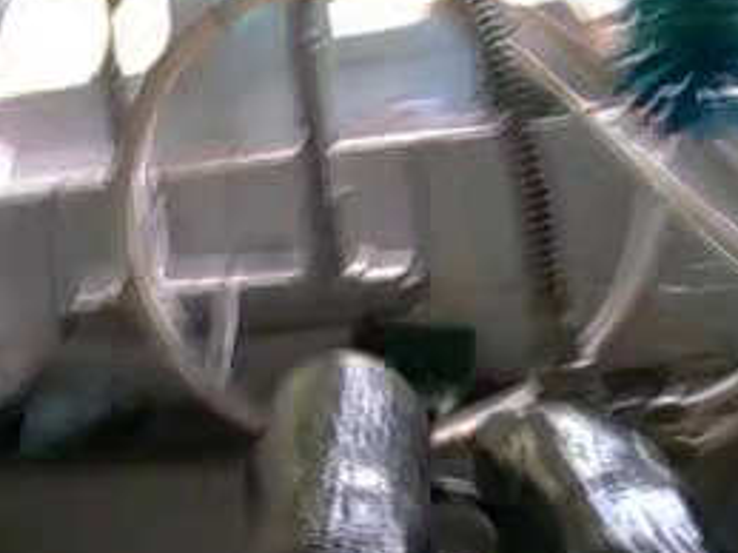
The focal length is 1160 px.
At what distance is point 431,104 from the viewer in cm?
58.8

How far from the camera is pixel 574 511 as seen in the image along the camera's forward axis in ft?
0.247

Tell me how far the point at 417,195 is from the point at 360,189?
0.029 m

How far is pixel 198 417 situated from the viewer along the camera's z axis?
21.53 inches

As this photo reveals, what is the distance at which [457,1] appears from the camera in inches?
19.51

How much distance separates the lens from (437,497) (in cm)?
9.2

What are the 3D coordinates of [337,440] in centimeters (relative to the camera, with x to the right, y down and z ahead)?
(-0.2, 1.2, 8.1)

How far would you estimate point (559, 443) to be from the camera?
84mm

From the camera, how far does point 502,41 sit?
49.0 centimetres

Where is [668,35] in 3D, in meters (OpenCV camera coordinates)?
(0.091, -0.073, 0.366)

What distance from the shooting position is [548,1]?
1.540 feet

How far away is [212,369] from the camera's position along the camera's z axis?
0.508 metres

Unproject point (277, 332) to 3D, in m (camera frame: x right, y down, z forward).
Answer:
(-0.042, 0.026, 0.513)
